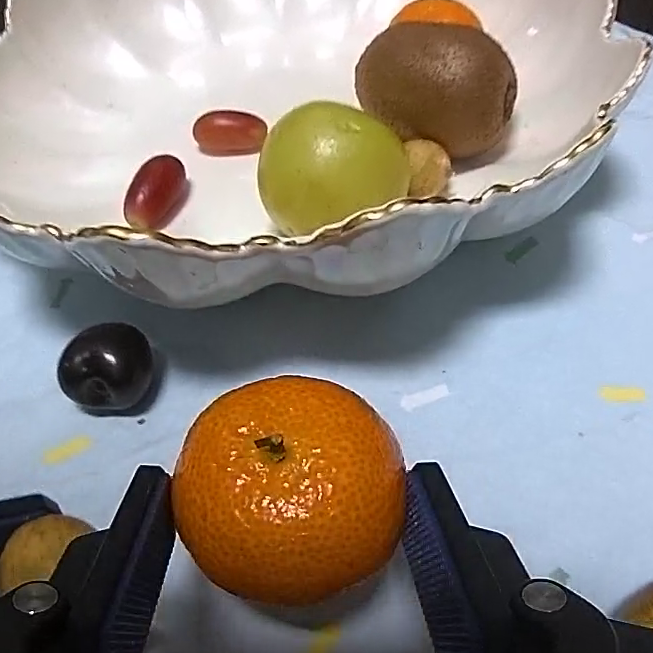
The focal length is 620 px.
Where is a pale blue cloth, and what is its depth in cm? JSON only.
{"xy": [627, 330], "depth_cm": 17.9}
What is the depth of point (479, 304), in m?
0.194
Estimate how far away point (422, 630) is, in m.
0.133
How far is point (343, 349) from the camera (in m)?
0.190
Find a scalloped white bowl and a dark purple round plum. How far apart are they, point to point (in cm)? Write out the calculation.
Scalloped white bowl: at (277, 269), depth: about 15.1 cm
Dark purple round plum: at (106, 369), depth: about 17.3 cm
Gap across the image: about 5.7 cm
Depth gap = 17.3 - 15.1 = 2.2 cm
Total distance = sqrt(gap across the image^2 + depth gap^2) = sqrt(5.7^2 + 2.2^2) = 6.1 cm
